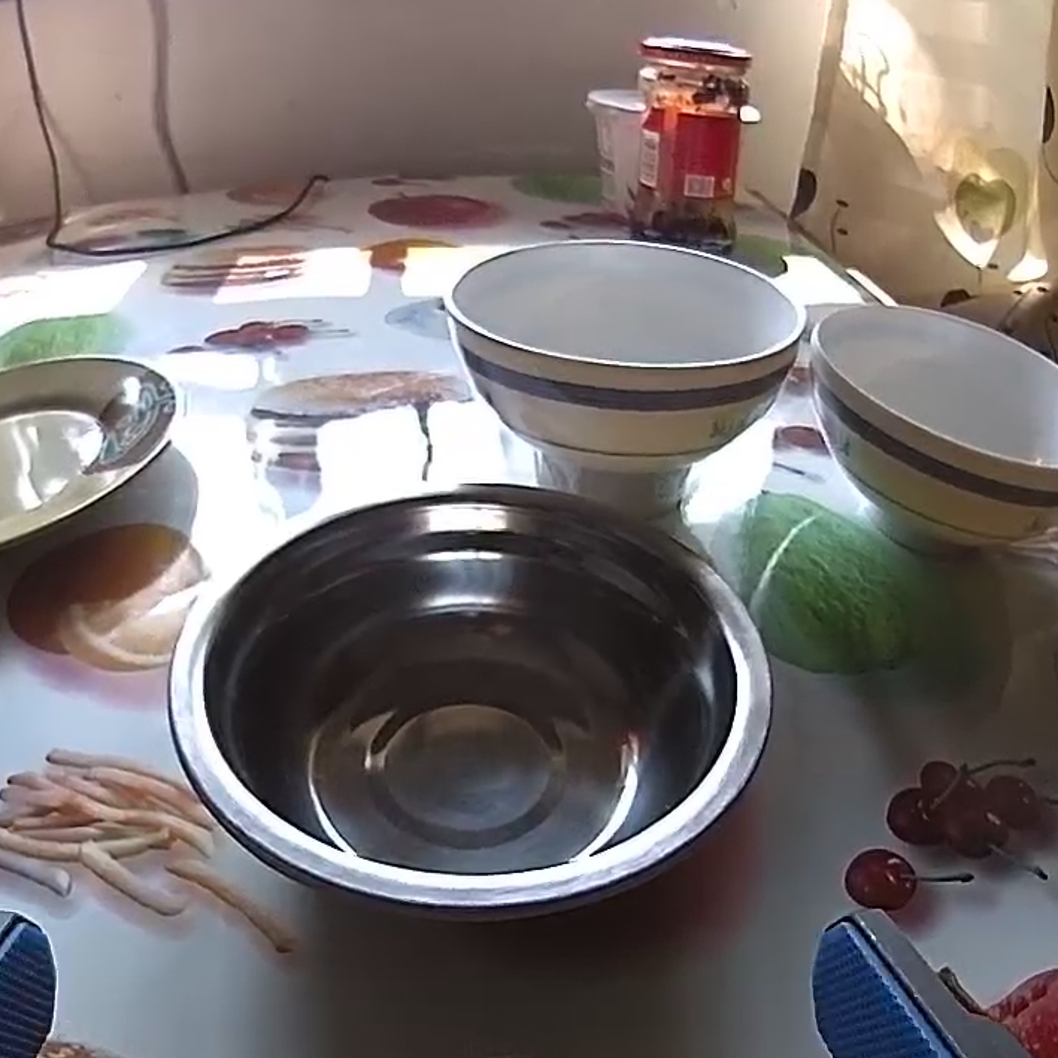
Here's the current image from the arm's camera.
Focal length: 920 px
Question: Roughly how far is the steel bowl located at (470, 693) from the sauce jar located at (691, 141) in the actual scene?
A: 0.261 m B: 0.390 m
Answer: B

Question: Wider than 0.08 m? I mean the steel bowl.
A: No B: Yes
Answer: B

